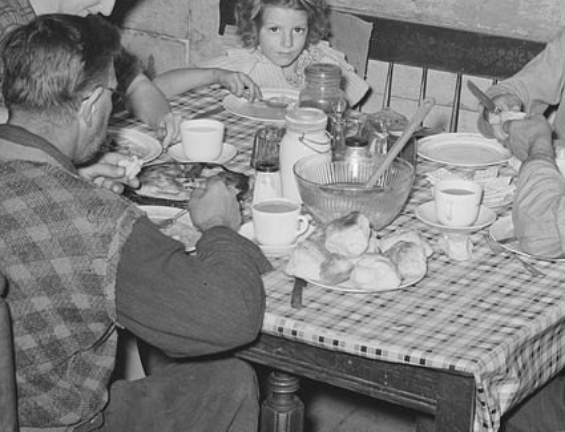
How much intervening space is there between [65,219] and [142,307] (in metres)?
0.22

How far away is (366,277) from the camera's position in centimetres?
297

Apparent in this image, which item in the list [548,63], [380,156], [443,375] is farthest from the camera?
[548,63]

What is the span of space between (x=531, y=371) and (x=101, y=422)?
88 centimetres

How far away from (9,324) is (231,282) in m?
0.45

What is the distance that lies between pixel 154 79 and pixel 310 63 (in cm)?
49

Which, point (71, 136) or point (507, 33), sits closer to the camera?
point (71, 136)

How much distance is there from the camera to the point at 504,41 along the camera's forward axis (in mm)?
4618

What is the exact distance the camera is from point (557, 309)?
2931 mm

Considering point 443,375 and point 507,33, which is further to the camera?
point 507,33

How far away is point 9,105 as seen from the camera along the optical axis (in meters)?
2.81

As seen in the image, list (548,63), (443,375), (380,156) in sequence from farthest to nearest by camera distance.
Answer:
(548,63)
(380,156)
(443,375)

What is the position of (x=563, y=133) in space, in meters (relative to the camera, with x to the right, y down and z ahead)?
(0.86, -0.25, 4.31)

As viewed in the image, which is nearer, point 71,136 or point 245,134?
point 71,136

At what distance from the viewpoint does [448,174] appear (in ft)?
12.0

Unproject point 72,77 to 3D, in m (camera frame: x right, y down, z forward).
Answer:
(-0.40, -0.27, 2.76)

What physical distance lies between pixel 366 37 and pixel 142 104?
0.95 meters

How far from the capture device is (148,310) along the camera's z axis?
2.68 meters

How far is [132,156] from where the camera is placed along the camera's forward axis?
3.69 metres

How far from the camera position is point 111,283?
2675 millimetres

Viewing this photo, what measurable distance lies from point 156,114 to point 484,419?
65.2 inches

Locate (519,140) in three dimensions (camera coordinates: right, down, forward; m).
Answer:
(0.63, -0.20, 3.74)

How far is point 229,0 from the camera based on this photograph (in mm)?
5002
